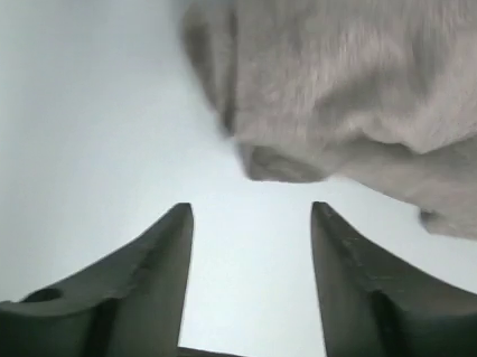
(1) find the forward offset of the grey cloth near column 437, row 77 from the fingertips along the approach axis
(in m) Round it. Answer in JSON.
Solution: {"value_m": 0.11}
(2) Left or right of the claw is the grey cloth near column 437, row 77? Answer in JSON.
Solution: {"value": "right"}
